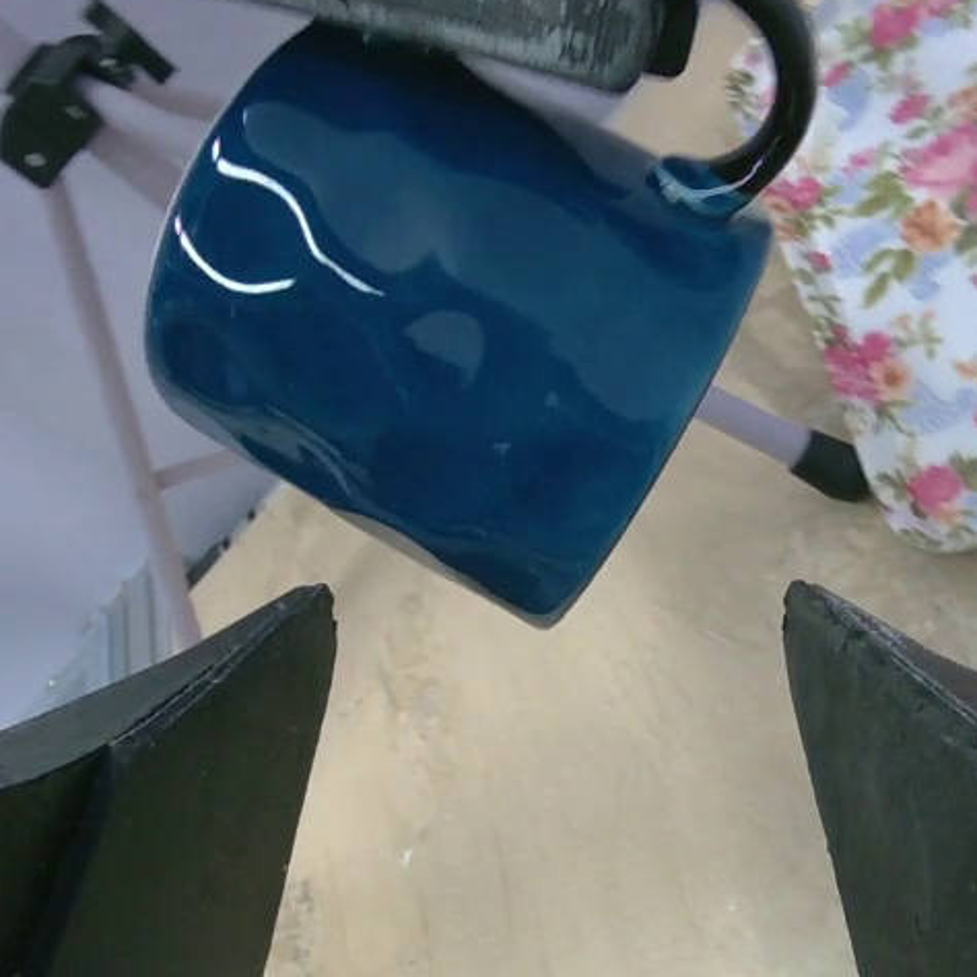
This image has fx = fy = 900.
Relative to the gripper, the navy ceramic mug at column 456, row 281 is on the left.
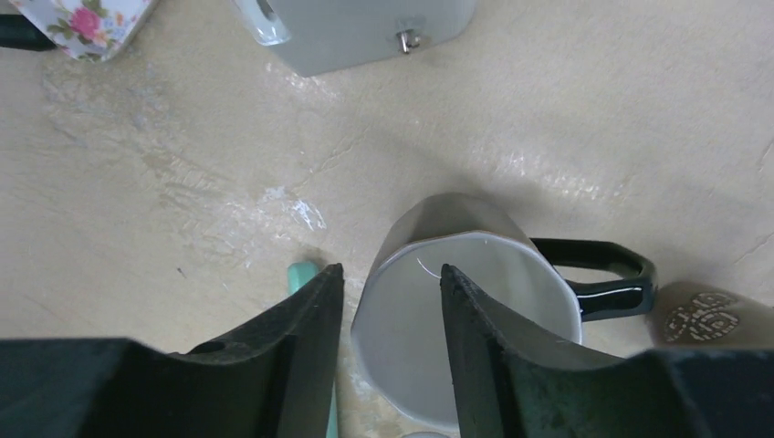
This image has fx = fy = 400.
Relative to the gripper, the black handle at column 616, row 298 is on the right.
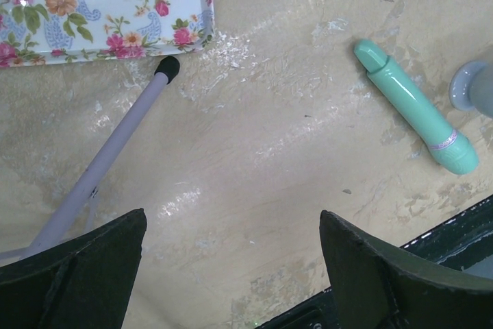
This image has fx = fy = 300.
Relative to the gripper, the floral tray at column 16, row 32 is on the left.
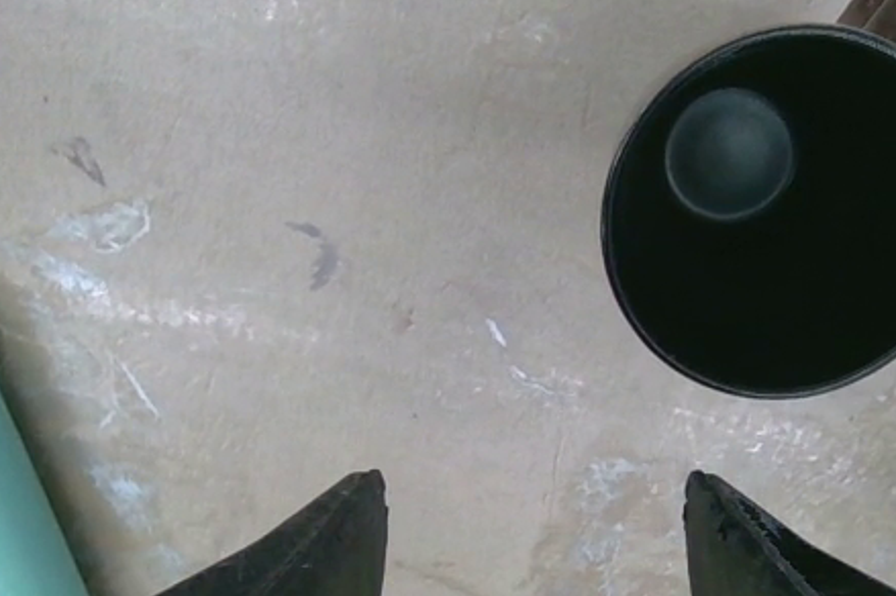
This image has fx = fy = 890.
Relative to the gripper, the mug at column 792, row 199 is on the right.
